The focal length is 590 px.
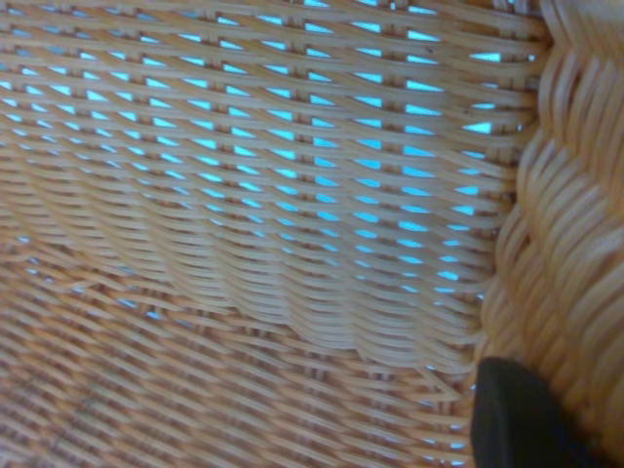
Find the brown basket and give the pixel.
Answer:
(243,195)

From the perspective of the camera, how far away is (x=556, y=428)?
94 millimetres

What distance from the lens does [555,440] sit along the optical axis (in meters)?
0.090
